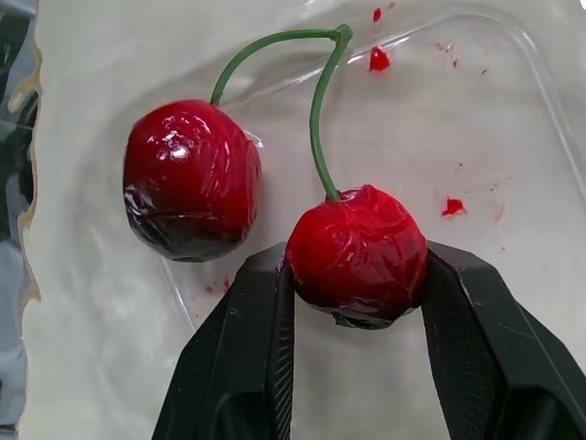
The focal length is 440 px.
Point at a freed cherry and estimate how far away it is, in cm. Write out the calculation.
Position in the image: (191, 163)
Edges: (192, 100), (192, 261)
Span in the image = 261 - 100 = 161 px
Real span ~ 3.3 cm
Depth = focal length * real span / span in the image = 440 * 3.3 / 161 = 9.0 cm
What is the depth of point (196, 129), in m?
0.085
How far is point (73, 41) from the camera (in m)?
0.109
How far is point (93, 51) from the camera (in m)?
0.109
